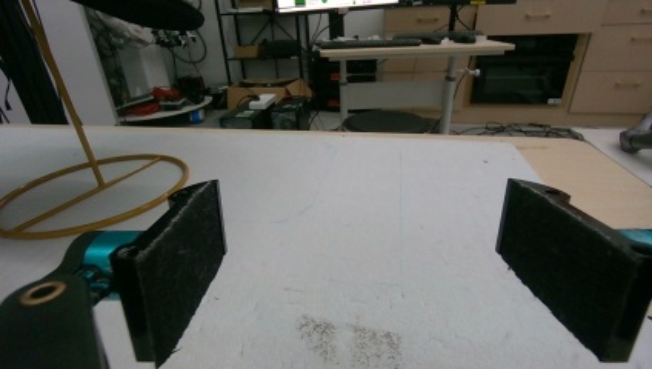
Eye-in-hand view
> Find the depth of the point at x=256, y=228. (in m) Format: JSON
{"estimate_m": 0.25}
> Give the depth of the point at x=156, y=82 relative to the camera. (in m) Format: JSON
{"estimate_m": 2.73}
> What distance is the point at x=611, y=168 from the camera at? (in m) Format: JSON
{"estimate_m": 0.35}
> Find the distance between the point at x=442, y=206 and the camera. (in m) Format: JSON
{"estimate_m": 0.27}
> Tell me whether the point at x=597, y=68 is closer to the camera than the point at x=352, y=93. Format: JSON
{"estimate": false}
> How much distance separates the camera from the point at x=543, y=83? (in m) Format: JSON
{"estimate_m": 2.34}
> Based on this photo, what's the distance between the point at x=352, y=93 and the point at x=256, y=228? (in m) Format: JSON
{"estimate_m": 1.70}
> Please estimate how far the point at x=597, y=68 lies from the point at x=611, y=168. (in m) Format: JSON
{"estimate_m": 2.48}
